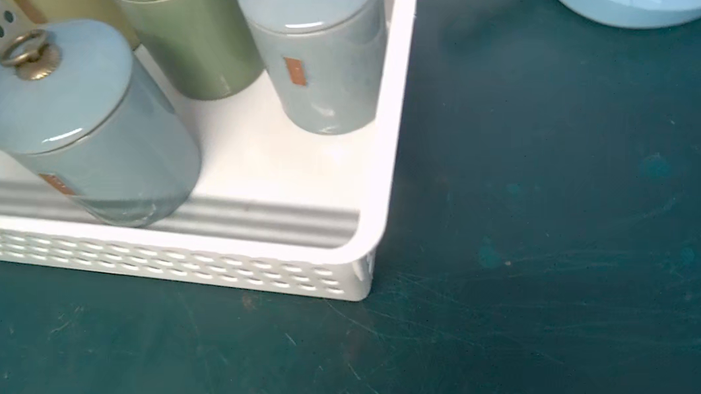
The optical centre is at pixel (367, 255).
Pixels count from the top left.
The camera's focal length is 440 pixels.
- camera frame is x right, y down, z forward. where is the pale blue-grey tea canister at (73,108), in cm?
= (-14.6, -5.8, 21.6)
